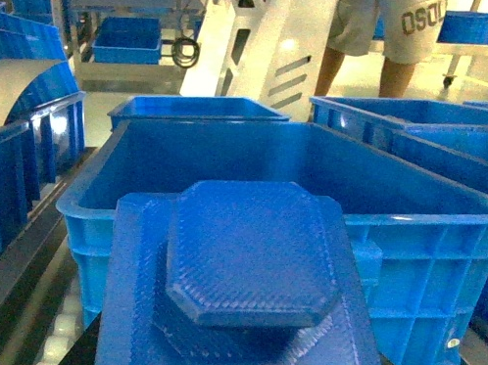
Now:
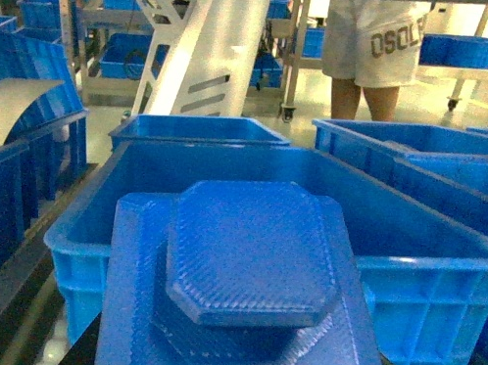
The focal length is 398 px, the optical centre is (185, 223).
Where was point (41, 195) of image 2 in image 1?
[42, 177]
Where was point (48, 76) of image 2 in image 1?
[44, 57]
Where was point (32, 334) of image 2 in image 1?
[42, 310]
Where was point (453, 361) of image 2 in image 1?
[456, 316]
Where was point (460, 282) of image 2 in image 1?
[463, 237]
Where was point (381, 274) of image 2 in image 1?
[387, 231]
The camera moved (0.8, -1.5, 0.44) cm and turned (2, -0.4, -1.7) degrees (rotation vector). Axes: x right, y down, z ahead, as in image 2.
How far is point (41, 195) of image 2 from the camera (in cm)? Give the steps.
Match in image 1: (42, 177)
Lens distortion: small
With the camera's turn undone = (42, 177) rotated by (-2, 0.4, 1.7) degrees = (47, 187)
Parallax in y = 187 - 195 = -8 px, too small to triangulate
Depth ~ 76.0 cm
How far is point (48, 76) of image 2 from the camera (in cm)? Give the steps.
Match in image 1: (44, 57)
Lens distortion: small
With the camera's turn undone = (44, 57) rotated by (-2, 0.4, 1.7) degrees = (54, 69)
Parallax in y = 69 - 76 = -7 px, too small to triangulate
Depth ~ 84.2 cm
